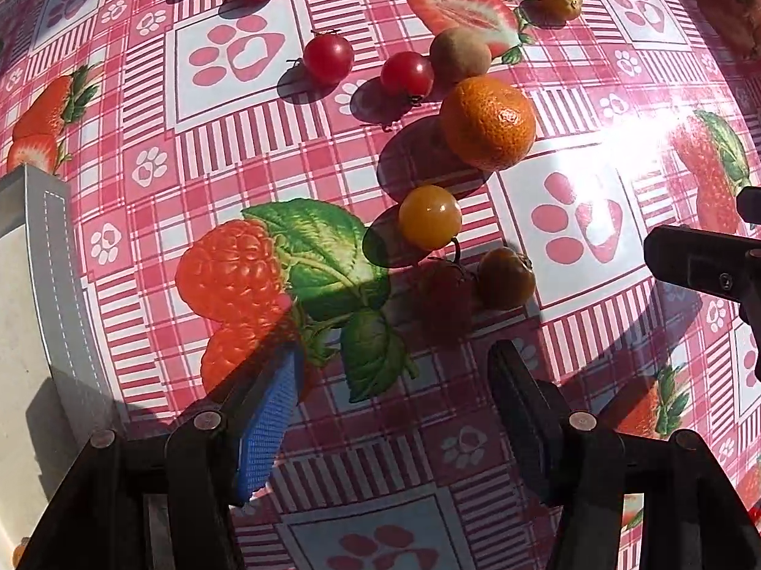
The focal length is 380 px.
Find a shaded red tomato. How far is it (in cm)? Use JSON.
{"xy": [444, 291], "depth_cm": 12.8}
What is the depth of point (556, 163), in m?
0.156
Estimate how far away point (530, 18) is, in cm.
17.0
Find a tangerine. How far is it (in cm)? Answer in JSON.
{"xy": [489, 123], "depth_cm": 12.2}
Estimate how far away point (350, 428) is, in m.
0.135
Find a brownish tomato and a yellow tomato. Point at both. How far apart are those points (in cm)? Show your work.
Brownish tomato: at (505, 278), depth ≈ 12.9 cm
Yellow tomato: at (430, 217), depth ≈ 13.0 cm
Offset across the image ≈ 3.4 cm
Depth offset = 13.0 - 12.9 = 0.1 cm
Straight-line distance = √(offset across the image² + depth offset²) = √(3.4² + 0.1²) = 3.4 cm
